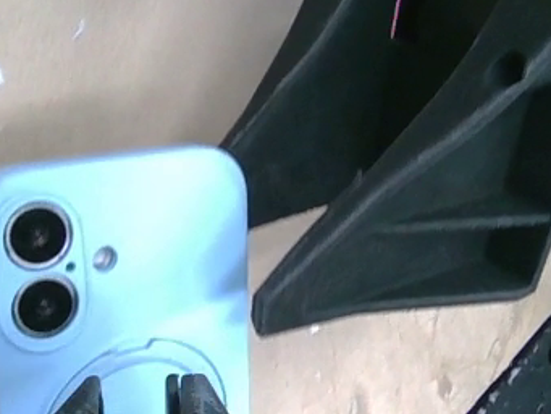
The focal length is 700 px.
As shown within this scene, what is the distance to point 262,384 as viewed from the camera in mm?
272

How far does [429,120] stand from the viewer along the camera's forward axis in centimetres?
17.0

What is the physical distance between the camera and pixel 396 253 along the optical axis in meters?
0.183

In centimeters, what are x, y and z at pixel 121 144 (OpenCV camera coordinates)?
(-5.3, -2.1, 23.8)

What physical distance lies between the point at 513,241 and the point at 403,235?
35mm

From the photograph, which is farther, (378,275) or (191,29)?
(191,29)

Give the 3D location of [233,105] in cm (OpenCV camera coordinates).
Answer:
(-1.8, -3.9, 27.9)

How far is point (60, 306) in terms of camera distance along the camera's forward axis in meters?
0.162

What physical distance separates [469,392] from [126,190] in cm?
28.0

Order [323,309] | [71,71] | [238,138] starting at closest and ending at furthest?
[323,309] < [238,138] < [71,71]

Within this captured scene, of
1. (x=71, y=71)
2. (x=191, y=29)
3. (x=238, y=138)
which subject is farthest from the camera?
(x=191, y=29)

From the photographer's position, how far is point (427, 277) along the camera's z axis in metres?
0.194

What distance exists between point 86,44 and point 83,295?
10.3cm

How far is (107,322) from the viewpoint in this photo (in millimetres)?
170

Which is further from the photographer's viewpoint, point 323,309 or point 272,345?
point 272,345

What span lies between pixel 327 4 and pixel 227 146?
49 mm

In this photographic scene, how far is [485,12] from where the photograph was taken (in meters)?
0.196

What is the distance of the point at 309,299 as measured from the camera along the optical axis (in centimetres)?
17.2

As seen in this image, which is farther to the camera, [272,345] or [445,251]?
[272,345]

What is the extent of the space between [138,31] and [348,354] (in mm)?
165

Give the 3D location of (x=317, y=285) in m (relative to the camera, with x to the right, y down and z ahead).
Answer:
(0.010, 0.019, 0.172)

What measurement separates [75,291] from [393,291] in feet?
0.273

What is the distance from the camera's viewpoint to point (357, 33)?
0.681 ft
